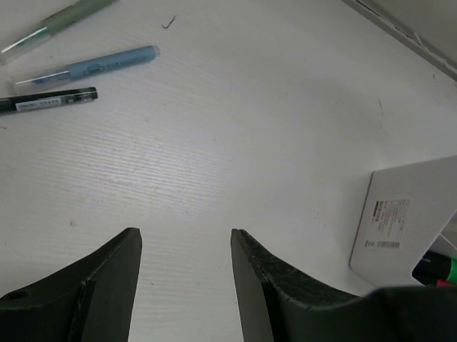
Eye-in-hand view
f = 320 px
How much distance separates the camera from the black pen at (x=24, y=104)? In cm, please.
Answer:
The depth is 21.7 cm.
Is the separation between the pale blue pen at (x=94, y=65) and the tool tip below 8 cm?
Answer:
No.
How far must the arm move sideways so the gripper is aligned with the black pen at (x=24, y=104)? In cm, please.
Answer:
About 11.3 cm left, I think.
